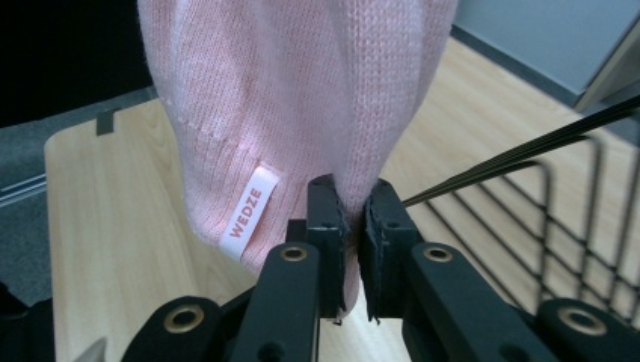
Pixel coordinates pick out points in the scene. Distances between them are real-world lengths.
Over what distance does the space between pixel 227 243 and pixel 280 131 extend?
0.202ft

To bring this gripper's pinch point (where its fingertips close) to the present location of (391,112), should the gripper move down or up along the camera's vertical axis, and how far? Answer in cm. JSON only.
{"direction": "up", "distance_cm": 2.3}

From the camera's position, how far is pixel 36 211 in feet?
3.591

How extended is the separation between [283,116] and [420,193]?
0.249 meters

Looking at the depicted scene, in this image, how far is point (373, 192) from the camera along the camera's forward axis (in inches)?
3.74

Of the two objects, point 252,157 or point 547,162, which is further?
point 547,162

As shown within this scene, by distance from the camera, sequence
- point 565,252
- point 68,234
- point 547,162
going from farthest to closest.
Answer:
point 547,162, point 68,234, point 565,252

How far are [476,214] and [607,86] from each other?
1359 mm

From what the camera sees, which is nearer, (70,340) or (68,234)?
(70,340)

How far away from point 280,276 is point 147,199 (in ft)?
1.098

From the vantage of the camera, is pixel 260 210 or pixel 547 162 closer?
pixel 260 210

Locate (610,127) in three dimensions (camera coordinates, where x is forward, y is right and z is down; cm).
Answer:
(122.0, 109.1, -20.0)

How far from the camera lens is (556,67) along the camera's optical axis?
127.1 cm

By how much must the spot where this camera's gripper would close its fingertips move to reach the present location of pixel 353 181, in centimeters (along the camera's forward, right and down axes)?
(-2.3, 0.1, -0.6)

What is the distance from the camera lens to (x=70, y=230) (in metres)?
0.327

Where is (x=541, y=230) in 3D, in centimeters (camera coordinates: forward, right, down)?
(31.0, 21.1, 4.7)

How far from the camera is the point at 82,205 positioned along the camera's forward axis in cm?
34.4

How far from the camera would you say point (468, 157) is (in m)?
0.371

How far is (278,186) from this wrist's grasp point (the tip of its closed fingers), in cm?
4.1

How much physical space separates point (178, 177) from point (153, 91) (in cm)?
126.8

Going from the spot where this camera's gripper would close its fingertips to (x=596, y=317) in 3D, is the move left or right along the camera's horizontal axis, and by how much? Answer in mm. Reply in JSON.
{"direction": "right", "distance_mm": 37}

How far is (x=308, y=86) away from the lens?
100mm

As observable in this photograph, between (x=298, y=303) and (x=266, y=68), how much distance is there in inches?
3.40

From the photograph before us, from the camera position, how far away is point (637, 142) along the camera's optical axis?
3.831 feet

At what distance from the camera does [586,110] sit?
127.6 cm

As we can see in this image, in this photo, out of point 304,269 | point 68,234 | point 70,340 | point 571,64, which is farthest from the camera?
point 571,64

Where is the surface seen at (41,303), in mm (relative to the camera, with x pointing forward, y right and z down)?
(326, -278, 124)
